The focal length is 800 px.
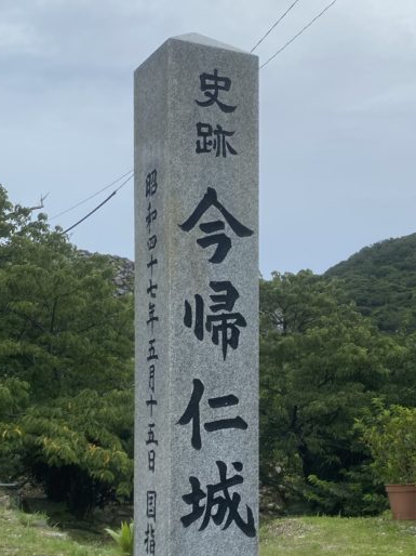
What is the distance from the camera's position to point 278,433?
1404 cm

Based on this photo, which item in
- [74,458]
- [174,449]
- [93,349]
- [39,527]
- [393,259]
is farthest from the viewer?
[393,259]

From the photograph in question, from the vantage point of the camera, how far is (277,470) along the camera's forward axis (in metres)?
15.0

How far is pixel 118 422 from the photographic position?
10.9 meters

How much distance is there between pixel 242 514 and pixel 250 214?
4.01 feet

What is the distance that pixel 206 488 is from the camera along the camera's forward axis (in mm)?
3096

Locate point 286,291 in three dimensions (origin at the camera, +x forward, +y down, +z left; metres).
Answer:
(15.55, 0.27, -1.54)

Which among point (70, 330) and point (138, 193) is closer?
point (138, 193)

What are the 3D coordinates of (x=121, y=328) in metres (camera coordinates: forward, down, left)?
(12.56, 0.80, 1.35)

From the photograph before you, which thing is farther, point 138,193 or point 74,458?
point 74,458

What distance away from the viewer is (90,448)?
1034 cm

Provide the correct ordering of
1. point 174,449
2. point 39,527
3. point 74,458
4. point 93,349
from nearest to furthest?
1. point 174,449
2. point 39,527
3. point 74,458
4. point 93,349

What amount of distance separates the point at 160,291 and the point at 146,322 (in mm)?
201

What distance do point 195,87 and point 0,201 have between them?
1639 centimetres

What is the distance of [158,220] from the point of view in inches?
127

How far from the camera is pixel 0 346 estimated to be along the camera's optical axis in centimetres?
1126

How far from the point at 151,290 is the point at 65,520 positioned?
1013 centimetres

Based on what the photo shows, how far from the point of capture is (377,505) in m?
12.7

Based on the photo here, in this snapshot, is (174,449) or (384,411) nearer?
(174,449)

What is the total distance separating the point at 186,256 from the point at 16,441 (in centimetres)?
797

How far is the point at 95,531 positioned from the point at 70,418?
253 centimetres

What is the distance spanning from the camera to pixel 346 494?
1267cm

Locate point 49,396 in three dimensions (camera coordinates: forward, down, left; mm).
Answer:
(12015, 1784, 2386)
